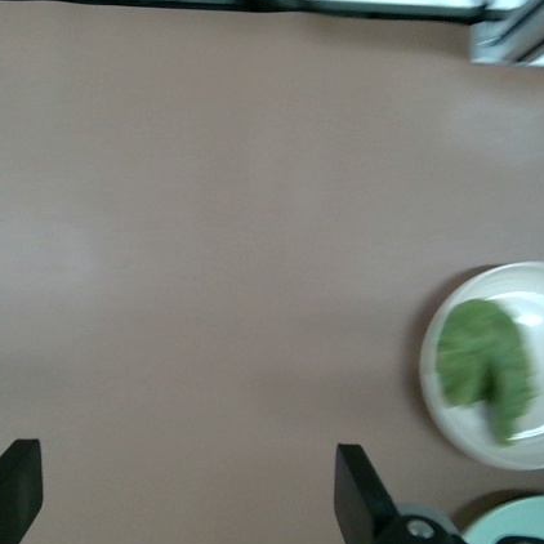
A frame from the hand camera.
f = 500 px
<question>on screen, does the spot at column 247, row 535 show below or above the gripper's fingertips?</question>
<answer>below</answer>
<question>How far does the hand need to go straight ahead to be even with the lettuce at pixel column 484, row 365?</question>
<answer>30.8 cm</answer>
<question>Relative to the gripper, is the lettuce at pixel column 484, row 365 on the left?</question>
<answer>no</answer>
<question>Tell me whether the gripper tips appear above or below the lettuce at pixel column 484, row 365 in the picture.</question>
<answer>below</answer>
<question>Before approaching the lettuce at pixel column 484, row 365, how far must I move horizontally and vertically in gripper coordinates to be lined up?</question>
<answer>right 26.2 cm, down 4.8 cm</answer>
